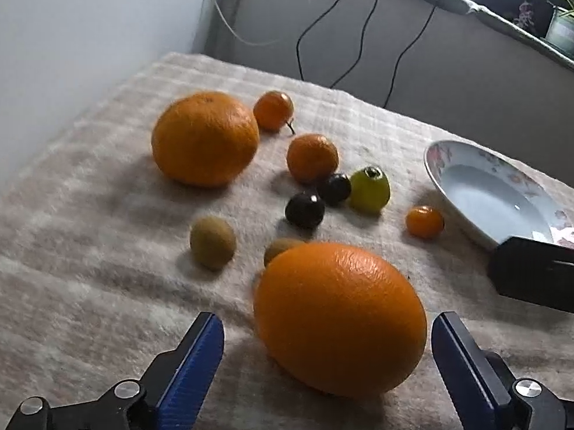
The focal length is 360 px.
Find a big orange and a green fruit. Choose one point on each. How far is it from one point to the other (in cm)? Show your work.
Big orange: pixel (340, 318), depth ≈ 12.5 cm
Green fruit: pixel (369, 184), depth ≈ 26.1 cm
Difference across the image ≈ 6.8 cm
Depth difference = 26.1 − 12.5 = 13.6 cm
Distance = √(difference across the image² + depth difference²) = √(6.8² + 13.6²) = 15.2 cm
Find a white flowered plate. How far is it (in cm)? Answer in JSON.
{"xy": [498, 202], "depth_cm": 34.0}
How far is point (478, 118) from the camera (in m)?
0.72
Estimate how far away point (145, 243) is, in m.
0.18
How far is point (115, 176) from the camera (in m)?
0.21
